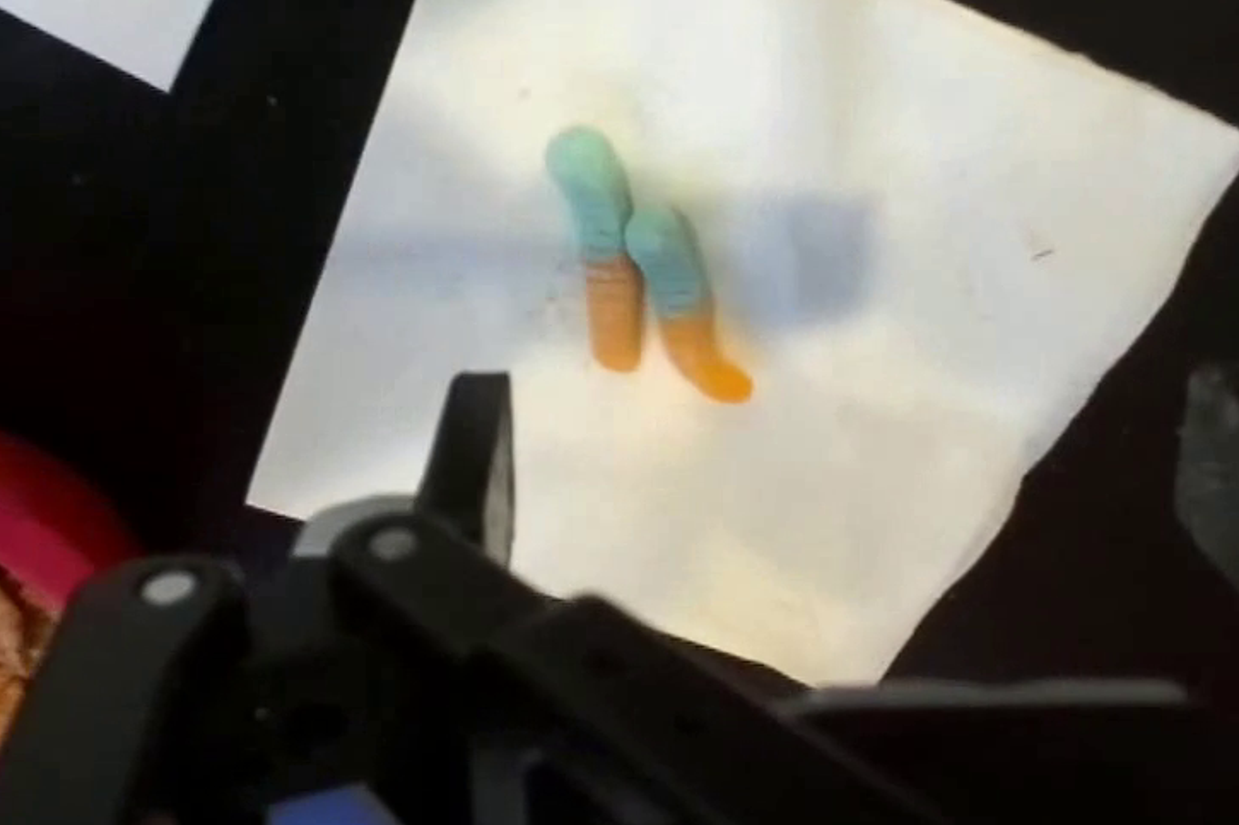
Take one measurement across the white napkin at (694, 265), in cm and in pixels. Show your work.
Physical span ≈ 16.7 cm
Opposite edges: (364, 155), (1087, 396)
Apparent span = √((1087 - 364)² + (396 - 155)²) = 762 px
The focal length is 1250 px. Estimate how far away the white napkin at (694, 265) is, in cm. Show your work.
Distance = focal length × physical span / apparent span = 1250 × 16.7 / 762 = 27.4 cm
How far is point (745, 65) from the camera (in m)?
0.243
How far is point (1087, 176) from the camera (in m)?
0.255
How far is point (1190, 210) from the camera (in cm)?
25.9
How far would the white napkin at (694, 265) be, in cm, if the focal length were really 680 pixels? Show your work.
Distance = focal length × physical span / apparent span = 680 × 16.7 / 762 = 14.9 cm
